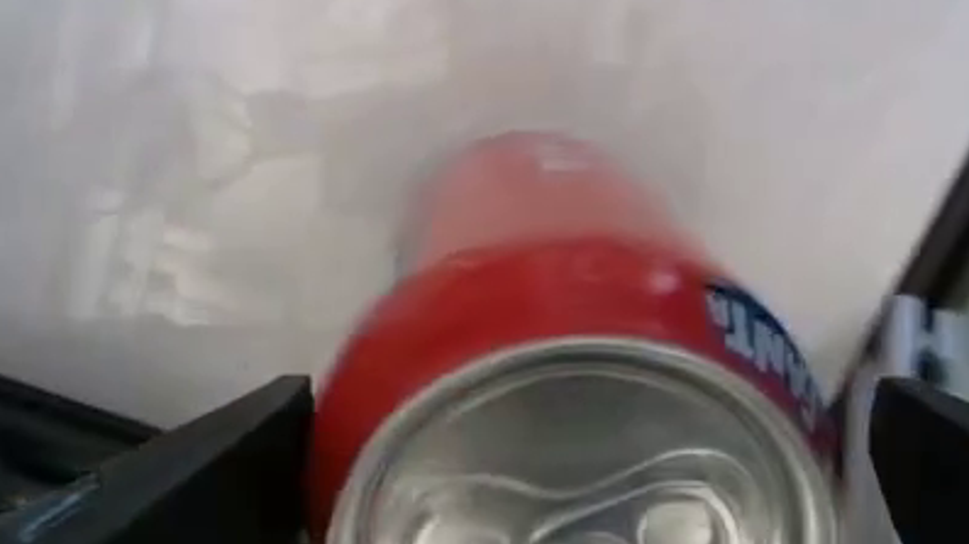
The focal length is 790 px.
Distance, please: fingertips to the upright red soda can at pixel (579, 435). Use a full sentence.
Measured from the fingertips, the upright red soda can at pixel (579, 435) is 0.022 meters away.

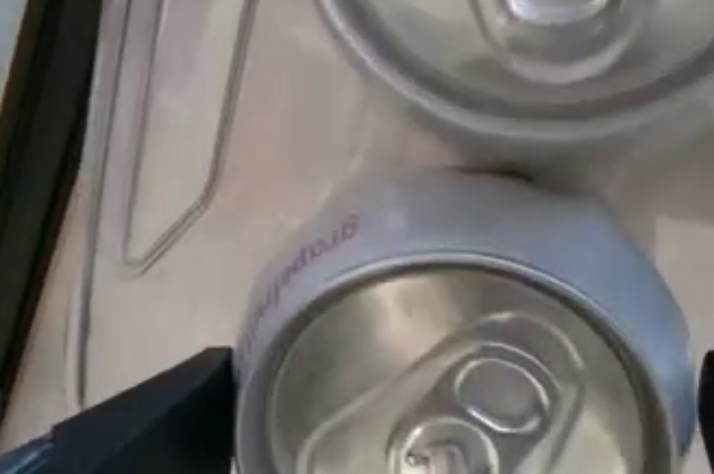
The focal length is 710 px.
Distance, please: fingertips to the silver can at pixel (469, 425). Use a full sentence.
Measured from the fingertips, the silver can at pixel (469, 425) is 0.017 meters away.

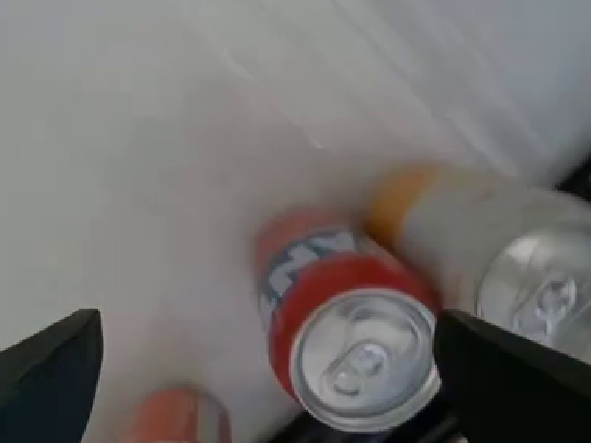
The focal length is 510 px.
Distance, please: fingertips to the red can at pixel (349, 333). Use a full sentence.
Measured from the fingertips, the red can at pixel (349, 333) is 0.081 meters away.

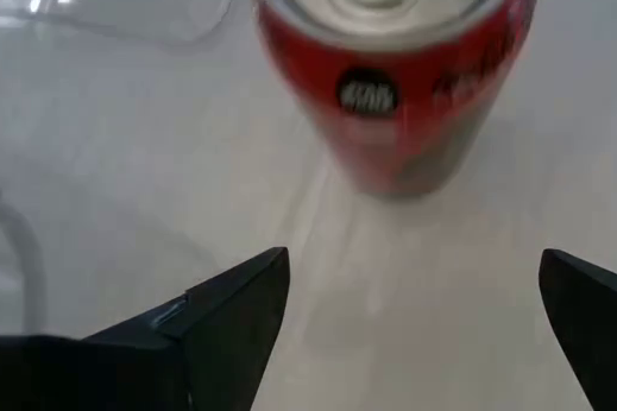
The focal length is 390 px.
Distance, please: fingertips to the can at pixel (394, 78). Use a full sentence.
Measured from the fingertips, the can at pixel (394, 78) is 0.054 meters away.

